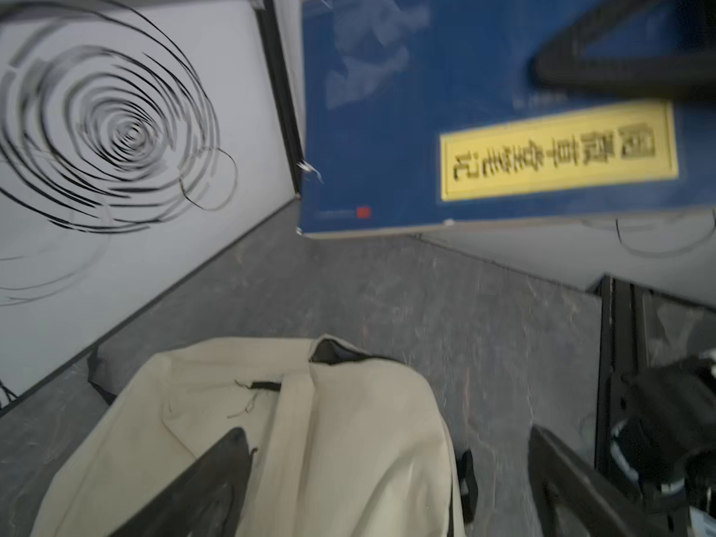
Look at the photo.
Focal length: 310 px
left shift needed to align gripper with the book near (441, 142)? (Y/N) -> N.
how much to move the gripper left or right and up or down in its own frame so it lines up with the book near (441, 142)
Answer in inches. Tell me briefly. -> Move 1.0 inches right and 2.7 inches up.
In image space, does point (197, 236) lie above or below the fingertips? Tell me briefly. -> Point (197, 236) appears above the fingertips in the 2D image.
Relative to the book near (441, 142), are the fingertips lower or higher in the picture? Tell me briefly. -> In the picture, the fingertips appear lower than the book near (441, 142).
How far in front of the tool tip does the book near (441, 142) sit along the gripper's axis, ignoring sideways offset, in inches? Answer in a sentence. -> The gripper's remaining advance to be level with the book near (441, 142) is 3.7 inches.
